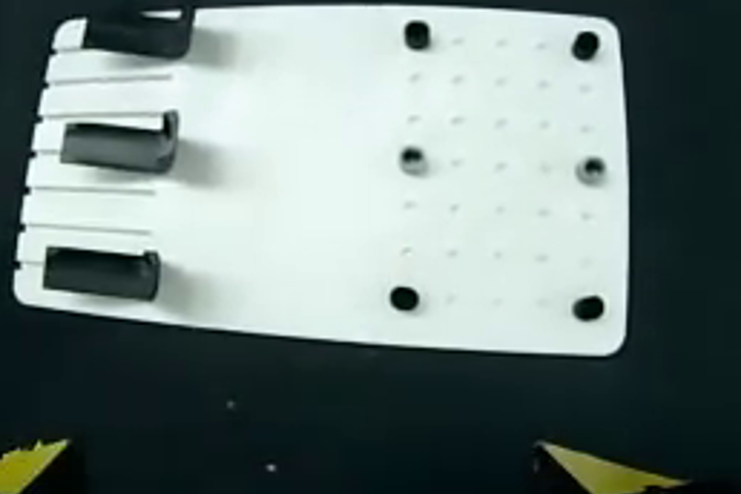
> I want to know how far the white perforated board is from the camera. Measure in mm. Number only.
264
